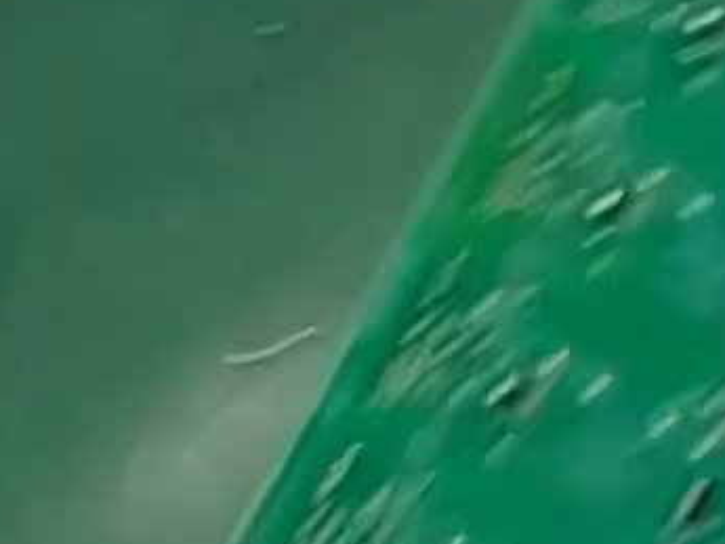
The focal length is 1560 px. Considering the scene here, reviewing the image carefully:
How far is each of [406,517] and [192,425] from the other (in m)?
0.173

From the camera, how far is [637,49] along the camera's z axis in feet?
1.086

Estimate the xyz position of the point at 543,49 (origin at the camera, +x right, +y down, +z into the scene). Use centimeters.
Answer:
(3.8, -4.7, 32.3)

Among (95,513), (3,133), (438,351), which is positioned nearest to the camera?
(438,351)

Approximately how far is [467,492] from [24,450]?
202mm

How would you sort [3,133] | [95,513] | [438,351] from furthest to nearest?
1. [3,133]
2. [95,513]
3. [438,351]

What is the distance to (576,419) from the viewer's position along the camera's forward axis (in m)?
0.341

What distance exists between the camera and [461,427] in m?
0.332

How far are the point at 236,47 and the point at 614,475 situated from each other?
0.273m

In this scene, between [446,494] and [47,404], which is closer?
[446,494]

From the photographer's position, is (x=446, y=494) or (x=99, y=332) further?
(x=99, y=332)

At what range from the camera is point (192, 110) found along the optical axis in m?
0.556

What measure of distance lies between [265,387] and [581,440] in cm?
17.2

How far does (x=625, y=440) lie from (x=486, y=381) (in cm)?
3.8

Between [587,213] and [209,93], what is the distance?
25.2 cm

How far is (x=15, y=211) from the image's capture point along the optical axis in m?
0.528

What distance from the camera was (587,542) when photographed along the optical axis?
13.62 inches

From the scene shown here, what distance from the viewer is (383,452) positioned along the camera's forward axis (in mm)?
328

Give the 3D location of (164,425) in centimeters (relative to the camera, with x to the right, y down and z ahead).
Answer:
(-6.0, 4.8, 49.8)

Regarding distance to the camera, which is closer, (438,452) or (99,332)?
(438,452)

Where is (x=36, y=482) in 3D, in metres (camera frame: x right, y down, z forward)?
(-0.097, 0.064, 0.490)

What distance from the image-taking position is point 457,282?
0.327 meters

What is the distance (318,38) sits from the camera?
0.573 metres
